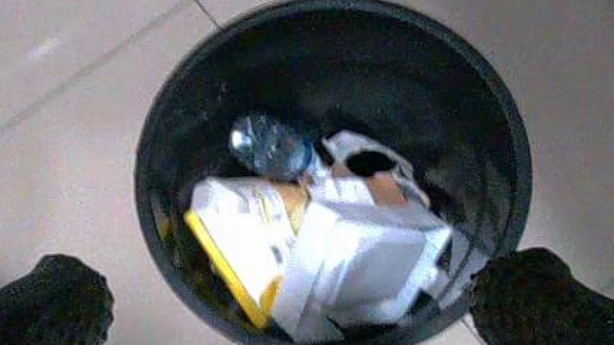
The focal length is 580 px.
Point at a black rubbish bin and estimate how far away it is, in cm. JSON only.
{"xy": [331, 63], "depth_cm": 47.1}
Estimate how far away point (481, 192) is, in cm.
42.8
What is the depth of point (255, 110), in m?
0.496
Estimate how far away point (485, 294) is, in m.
0.101
